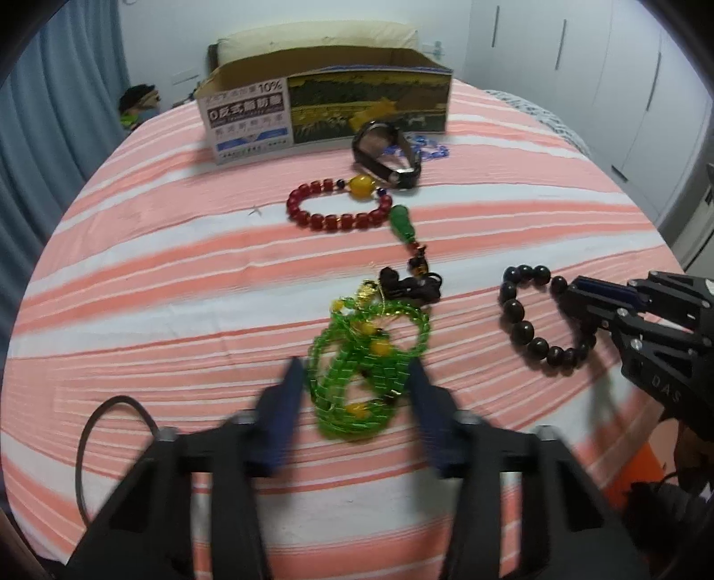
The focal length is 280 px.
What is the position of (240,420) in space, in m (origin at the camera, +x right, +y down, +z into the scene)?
(-0.036, 0.038, 0.075)

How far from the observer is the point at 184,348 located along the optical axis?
0.388 feet

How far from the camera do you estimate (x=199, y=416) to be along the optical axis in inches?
3.93

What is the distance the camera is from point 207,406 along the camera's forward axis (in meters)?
0.103

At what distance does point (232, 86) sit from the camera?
27.8 centimetres

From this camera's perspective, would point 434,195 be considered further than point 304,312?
Yes

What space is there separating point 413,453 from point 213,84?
0.408 metres

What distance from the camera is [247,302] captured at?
134mm

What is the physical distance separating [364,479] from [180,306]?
0.128 metres

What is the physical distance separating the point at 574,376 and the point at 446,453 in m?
0.101

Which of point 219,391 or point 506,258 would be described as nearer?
point 219,391

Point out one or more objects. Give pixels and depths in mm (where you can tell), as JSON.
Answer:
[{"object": "green pendant", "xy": [399, 222], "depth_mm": 162}, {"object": "black bead bracelet", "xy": [512, 312]}, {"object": "striped bedsheet", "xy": [178, 312], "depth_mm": 130}, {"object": "red bead bracelet", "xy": [321, 220]}, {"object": "open cardboard box", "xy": [330, 106], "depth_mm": 211}, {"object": "green bead necklace", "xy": [348, 370]}]

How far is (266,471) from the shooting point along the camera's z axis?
0.215 feet

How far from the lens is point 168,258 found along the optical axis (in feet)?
0.502

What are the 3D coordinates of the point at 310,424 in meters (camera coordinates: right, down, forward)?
(-0.018, 0.051, 0.102)

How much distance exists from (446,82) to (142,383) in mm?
349

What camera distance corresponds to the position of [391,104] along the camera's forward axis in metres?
0.221
